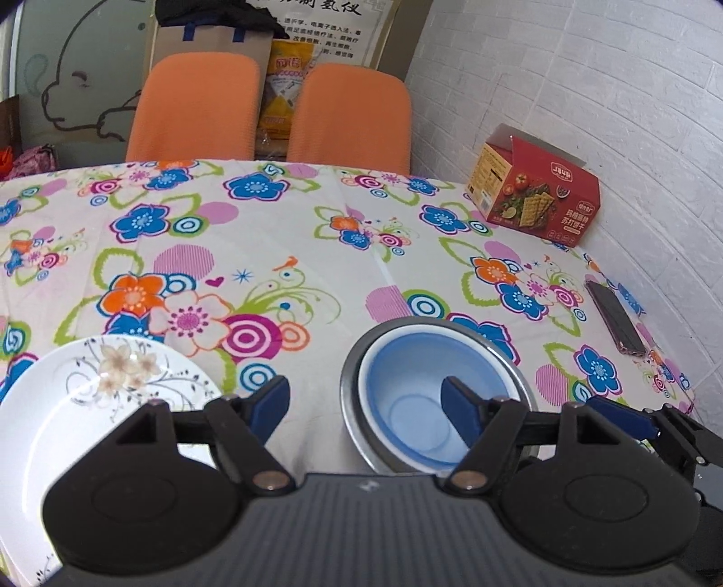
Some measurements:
Distance of the white brick wall at 587,90 from the lens? 50.1 cm
How far away from the viewer does the dark phone at 616,317 sit? 42.1 cm
Estimate the distance from the camera to the flowered tablecloth at 316,235. 37.1 cm
Is point 181,75 nearer the camera than point 630,167, or is it the reverse? Point 630,167
Camera-to-point 203,311 range? 25.2 cm
the depth at point 531,377? 29.8 cm
From where this photo was taken, how far away is point 283,183? 43.7 cm
